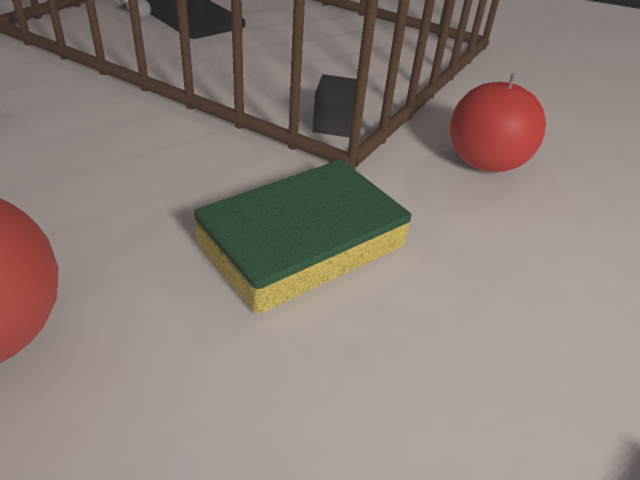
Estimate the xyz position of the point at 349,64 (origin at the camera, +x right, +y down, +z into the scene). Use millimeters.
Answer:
(29, -170, 534)

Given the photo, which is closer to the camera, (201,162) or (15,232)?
(15,232)

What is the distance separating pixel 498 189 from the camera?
388 mm

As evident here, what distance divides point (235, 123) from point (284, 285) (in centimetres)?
18.7

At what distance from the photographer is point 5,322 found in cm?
21.8

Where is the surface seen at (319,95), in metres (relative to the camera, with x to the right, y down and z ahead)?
(0.000, -0.108, 0.409)

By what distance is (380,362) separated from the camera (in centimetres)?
26.7

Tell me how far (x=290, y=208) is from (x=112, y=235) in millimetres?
106

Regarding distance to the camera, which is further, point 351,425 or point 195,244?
point 195,244

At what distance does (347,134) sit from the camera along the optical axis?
1.398 feet

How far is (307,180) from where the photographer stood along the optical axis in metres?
0.34

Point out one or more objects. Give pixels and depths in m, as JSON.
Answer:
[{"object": "sponge", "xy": [299, 232], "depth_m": 0.298}]

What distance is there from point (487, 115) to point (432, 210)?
0.07 m

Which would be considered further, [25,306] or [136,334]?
[136,334]

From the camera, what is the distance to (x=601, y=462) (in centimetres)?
23.5

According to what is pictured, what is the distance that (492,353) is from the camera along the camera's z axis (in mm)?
276

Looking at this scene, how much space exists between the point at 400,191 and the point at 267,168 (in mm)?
94

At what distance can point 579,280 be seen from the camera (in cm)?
32.2
